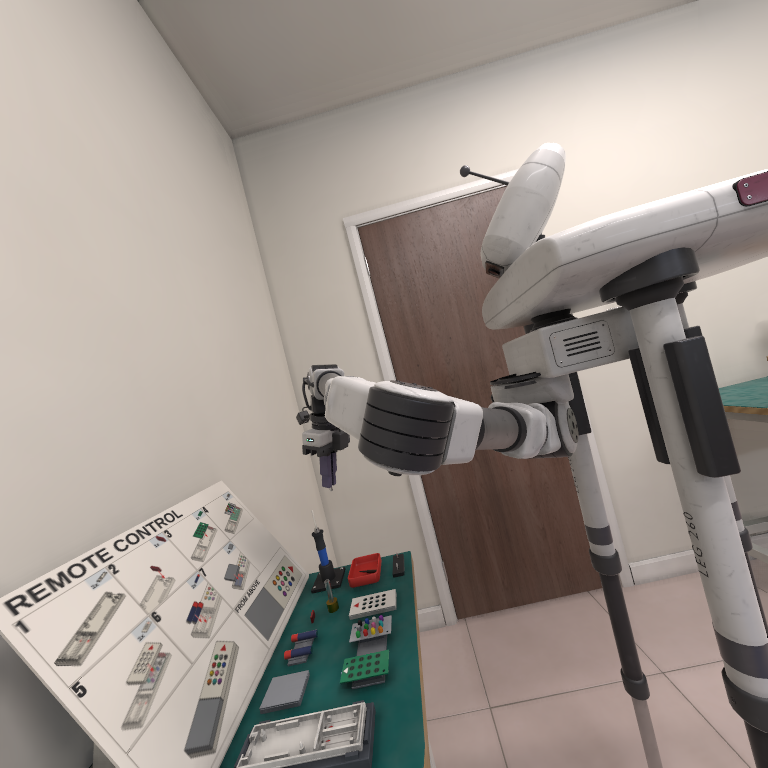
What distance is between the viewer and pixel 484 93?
1515 mm

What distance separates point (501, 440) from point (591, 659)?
137.2 cm

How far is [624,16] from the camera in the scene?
1458mm

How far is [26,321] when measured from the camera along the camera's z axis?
46.2cm

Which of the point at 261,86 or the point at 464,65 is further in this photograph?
the point at 464,65

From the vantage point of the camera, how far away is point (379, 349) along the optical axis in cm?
151.6

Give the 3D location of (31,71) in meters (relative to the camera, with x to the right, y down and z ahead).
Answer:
(-0.651, -0.577, 0.572)

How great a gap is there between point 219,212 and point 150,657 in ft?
4.457

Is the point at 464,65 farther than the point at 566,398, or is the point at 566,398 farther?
the point at 464,65

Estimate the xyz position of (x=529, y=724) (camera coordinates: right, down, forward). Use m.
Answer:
(0.476, 1.115, 1.015)

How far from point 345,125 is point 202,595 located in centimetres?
194.0

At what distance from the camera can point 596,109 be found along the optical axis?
58.61 inches

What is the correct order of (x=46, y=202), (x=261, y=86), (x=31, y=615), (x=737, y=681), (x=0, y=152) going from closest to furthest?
(x=31, y=615) < (x=737, y=681) < (x=0, y=152) < (x=46, y=202) < (x=261, y=86)

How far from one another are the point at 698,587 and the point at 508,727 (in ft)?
3.450

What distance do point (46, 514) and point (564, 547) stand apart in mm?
1801

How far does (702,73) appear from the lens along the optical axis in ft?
4.812

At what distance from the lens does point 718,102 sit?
4.797 ft

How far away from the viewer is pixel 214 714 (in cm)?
38.9

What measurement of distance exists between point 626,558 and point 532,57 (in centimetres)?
244.0

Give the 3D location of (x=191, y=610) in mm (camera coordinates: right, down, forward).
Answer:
(-286, 336, 460)

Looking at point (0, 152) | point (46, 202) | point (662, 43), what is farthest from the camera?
point (662, 43)

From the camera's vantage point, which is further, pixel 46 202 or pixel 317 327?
pixel 317 327

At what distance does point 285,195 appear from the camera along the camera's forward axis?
5.114ft
